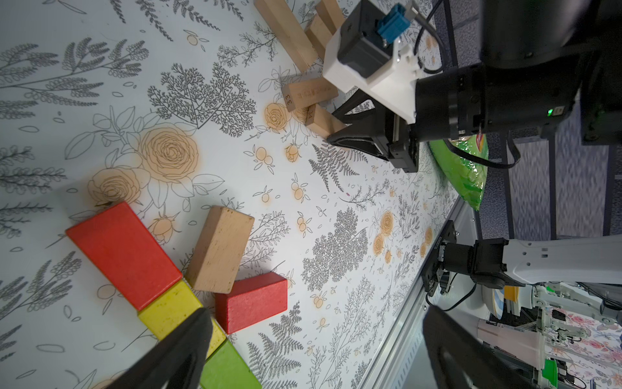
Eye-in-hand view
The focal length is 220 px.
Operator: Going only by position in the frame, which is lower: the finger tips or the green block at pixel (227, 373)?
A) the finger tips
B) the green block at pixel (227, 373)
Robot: B)
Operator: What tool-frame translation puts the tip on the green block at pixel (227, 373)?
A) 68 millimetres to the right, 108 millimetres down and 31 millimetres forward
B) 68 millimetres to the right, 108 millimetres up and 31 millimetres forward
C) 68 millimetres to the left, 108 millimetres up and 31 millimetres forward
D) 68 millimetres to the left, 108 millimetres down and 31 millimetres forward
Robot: D)
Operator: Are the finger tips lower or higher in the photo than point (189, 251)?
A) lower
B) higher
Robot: A)
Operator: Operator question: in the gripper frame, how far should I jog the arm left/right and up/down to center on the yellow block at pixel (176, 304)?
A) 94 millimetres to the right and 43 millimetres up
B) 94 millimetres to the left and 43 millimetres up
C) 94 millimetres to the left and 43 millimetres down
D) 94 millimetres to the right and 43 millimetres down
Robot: C)
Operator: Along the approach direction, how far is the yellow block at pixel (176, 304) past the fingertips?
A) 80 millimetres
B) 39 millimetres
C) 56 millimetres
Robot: B)
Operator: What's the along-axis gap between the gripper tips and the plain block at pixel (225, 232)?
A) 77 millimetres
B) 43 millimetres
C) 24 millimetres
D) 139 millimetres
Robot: A)
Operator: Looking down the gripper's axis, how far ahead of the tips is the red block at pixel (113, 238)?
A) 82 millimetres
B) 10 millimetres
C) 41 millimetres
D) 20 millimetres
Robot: C)
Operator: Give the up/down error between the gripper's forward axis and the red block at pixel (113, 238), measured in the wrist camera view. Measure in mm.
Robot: 8 millimetres up
